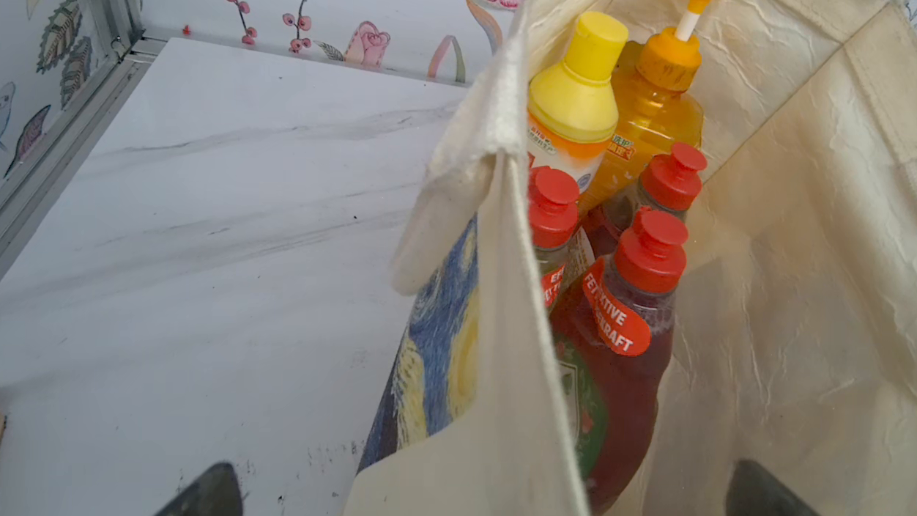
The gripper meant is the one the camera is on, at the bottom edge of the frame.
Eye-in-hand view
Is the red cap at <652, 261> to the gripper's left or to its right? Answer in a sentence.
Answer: Measured against the claw, the red cap at <652, 261> lies right.
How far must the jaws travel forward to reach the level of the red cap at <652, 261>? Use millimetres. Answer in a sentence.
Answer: To be level with the red cap at <652, 261>, the gripper must still advance 115 mm.
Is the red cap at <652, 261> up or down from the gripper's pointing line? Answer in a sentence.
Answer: To aim directly at the red cap at <652, 261>, the end effector must shift, in its own frame, down.
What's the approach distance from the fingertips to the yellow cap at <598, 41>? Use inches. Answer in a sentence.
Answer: The yellow cap at <598, 41> lies ahead of the gripper tips, along the gripper axis, by 7.7 in.
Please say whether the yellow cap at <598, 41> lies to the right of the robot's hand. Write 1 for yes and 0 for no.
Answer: 1
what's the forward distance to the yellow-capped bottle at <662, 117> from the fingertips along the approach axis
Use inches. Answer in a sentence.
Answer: The remaining forward travel before the fingers are even with the yellow-capped bottle at <662, 117> is 9.3 in.
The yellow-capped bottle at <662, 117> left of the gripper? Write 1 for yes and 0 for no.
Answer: 0
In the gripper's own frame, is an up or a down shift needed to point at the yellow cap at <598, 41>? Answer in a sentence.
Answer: In gripper coordinates, pointing straight at the yellow cap at <598, 41> requires the gripper to move up.
